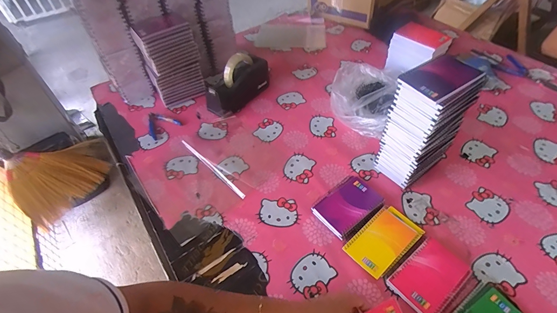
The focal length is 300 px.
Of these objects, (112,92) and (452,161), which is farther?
(112,92)

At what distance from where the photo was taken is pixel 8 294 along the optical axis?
0.208m

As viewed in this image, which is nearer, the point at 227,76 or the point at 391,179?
the point at 391,179

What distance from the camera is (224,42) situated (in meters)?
1.030

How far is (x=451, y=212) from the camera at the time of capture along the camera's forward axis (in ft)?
2.110

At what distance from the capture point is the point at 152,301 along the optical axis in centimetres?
38.6

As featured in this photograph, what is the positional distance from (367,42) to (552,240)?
842 mm

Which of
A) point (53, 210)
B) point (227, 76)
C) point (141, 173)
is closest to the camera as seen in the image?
point (141, 173)

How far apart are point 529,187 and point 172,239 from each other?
2.583 ft

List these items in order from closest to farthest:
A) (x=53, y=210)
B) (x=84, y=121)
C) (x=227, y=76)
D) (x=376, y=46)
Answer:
(x=227, y=76)
(x=376, y=46)
(x=53, y=210)
(x=84, y=121)

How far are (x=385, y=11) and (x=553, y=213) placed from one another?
2.997 ft

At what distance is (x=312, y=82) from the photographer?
99.0cm

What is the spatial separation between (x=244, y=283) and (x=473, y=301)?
39.7cm

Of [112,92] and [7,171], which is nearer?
[112,92]

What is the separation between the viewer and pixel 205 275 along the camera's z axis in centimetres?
58.2

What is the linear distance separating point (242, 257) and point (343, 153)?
14.10 inches

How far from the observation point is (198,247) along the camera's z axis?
618 millimetres

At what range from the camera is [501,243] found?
0.594 m

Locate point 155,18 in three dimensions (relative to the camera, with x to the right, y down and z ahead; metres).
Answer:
(-0.351, -0.396, 0.872)

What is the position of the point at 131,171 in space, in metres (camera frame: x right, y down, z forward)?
(-0.367, 0.037, 0.759)

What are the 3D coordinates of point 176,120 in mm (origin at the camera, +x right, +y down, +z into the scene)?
(-294, -103, 878)

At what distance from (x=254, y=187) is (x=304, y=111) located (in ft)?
1.004

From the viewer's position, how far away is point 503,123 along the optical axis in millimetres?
817
